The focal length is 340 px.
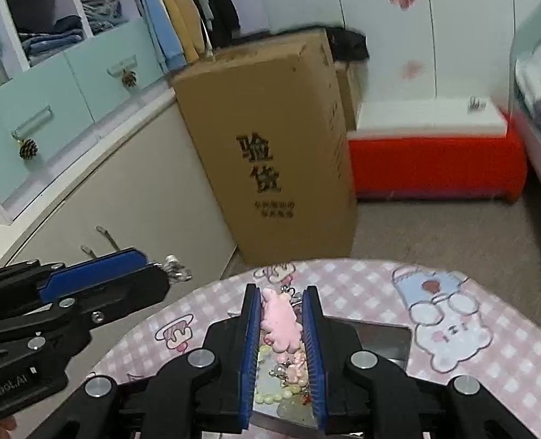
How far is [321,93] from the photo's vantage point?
0.904m

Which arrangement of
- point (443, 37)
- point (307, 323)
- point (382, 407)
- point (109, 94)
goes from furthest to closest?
point (443, 37)
point (109, 94)
point (307, 323)
point (382, 407)

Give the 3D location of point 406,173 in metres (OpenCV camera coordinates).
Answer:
(0.559, -0.188, 1.302)

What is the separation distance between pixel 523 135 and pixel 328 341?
1488 millimetres

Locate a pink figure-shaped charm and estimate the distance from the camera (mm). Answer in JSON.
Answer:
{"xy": [280, 320], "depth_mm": 124}

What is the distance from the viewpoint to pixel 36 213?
0.626 meters

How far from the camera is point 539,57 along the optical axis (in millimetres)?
990

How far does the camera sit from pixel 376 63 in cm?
136.4

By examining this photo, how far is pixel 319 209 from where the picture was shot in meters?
1.125

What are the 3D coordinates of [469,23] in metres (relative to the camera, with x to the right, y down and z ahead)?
(0.850, -0.842, 1.075)

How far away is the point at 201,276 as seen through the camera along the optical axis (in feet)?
3.935

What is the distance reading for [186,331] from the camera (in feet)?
1.217

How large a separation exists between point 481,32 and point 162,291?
1581mm

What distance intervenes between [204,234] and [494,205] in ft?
4.107

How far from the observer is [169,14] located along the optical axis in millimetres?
972

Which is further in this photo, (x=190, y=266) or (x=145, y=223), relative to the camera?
(x=190, y=266)

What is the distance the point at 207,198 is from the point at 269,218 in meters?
0.237

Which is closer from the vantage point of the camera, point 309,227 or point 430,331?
point 430,331
